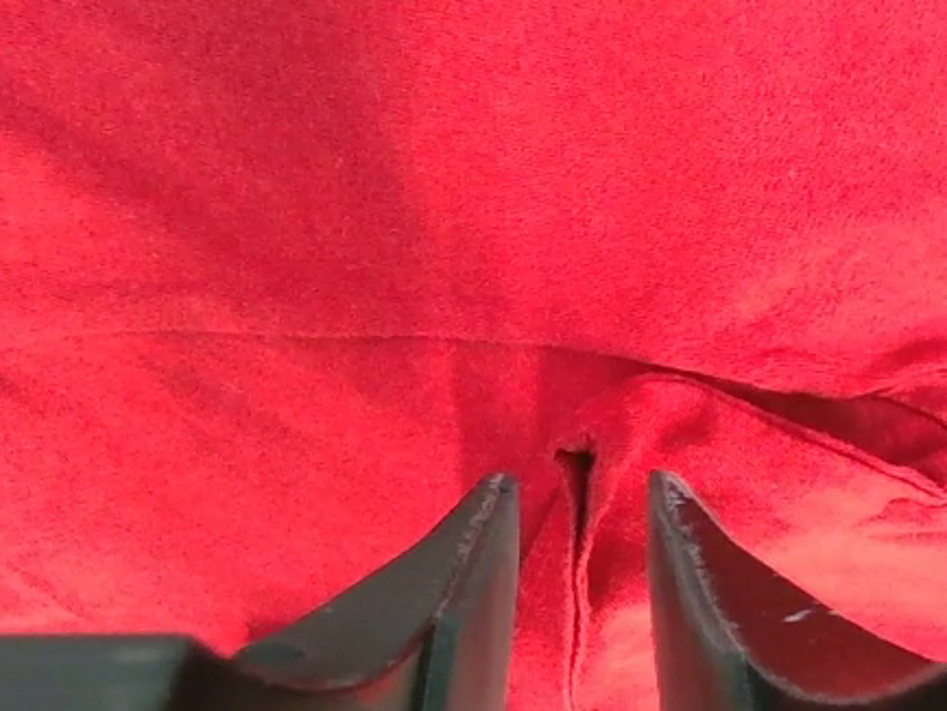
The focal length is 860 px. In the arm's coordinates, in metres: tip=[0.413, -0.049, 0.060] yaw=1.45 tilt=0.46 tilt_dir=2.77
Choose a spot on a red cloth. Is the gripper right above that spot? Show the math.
Red cloth: at (308, 197)
Going straight down, the gripper lands at: (562, 413)
Error right in the image: about -0.046 m
Error up in the image: about 0.047 m
Image right, in the arm's axes = (cos(yaw), sin(yaw)) = (cos(1.45), sin(1.45)) = (0.121, 0.993)
Image up, in the arm's axes = (-sin(yaw), cos(yaw)) = (-0.993, 0.121)
Move = error right * image right + error up * image up = -0.046 * (0.121, 0.993) + 0.047 * (-0.993, 0.121) = (-0.052, -0.040) m
New position = tip + move = (0.413, -0.049) + (-0.052, -0.040) = (0.361, -0.089) m
Length of the move = sqrt((-0.052)^2 + (-0.040)^2) = 0.066 m
Lined up (within 0.02 m)? 0.066 >= 0.02, so no
